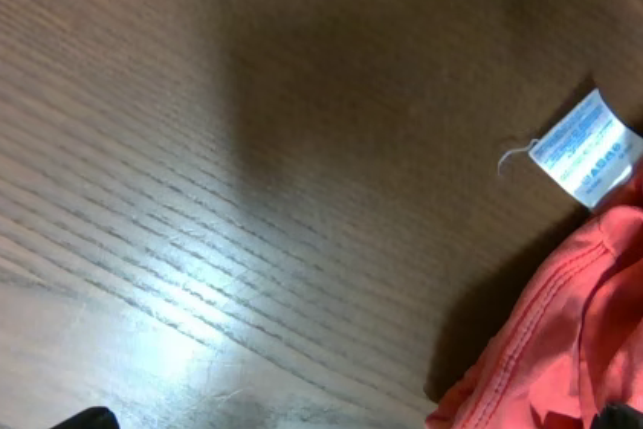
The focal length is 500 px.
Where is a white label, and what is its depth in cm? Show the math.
Position in the image: (588, 153)
Opposite edges: (559, 182), (621, 123)
Size in pixels = √((621 - 559)² + (182 - 123)²) = 86 px
Actual size ≈ 3.2 cm
Depth = focal length · actual size / size in pixels = 500 · 3.2 / 86 = 18.6 cm
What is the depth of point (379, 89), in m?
0.176
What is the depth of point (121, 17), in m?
0.160
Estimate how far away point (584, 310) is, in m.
0.200
